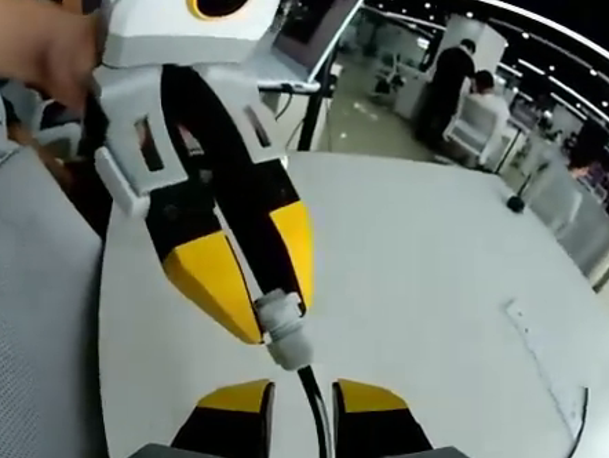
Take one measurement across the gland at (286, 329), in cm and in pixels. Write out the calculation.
True size ≈ 1.6 cm
Endpoints: (264, 336), (304, 325)
Size in the image = √((304 − 264)² + (336 − 325)²) = 41 px
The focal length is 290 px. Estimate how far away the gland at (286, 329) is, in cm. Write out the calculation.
Depth = focal length × true size / size in the image = 290 × 1.6 / 41 = 11.3 cm
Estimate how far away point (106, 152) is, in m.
0.083
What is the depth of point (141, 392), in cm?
21.1
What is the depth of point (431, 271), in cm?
41.9
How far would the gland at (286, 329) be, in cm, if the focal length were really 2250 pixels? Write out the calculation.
Depth = focal length × true size / size in the image = 2250 × 1.6 / 41 = 87.8 cm
